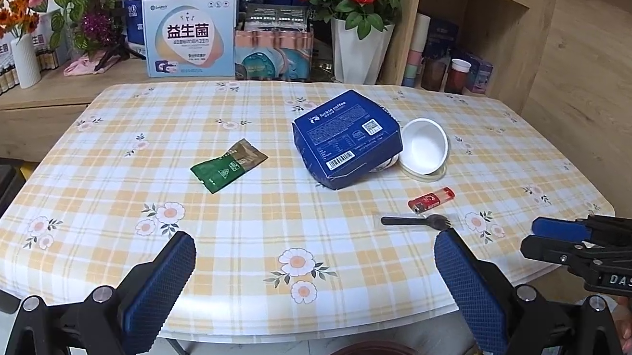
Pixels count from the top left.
**Question:** Would the blue box at (348, 136) make it through a 0.4 m-wide passage? Answer in JSON.
**Answer:** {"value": true}

**Question:** What's the depth to the green sachet? [metres] Answer in JSON.
**Answer:** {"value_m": 0.40}

**Question:** how far the blue box at (348, 136) from the green sachet at (217, 172)
[metres] Answer in JSON.
**Answer:** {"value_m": 0.20}

